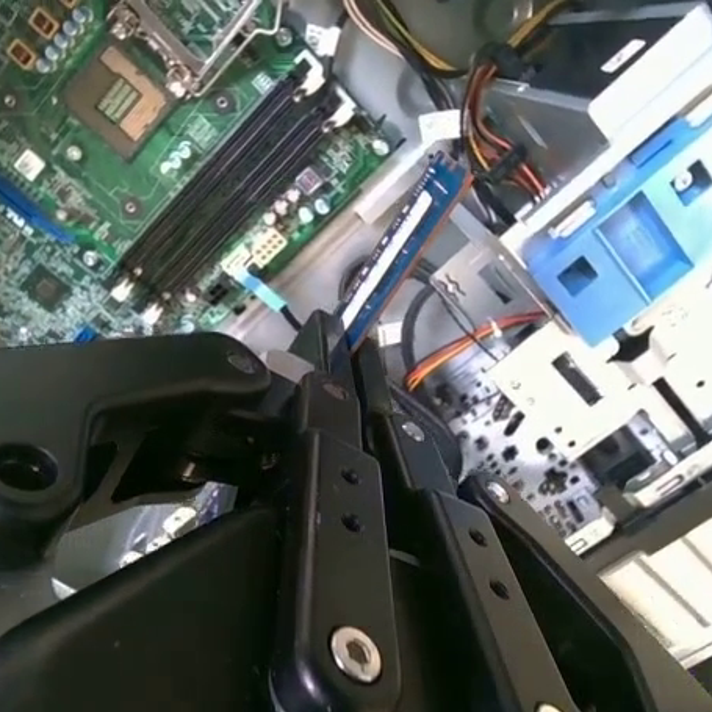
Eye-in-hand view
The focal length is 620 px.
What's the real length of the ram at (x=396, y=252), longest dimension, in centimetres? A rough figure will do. 5 centimetres
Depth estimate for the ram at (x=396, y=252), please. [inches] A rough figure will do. 6 inches
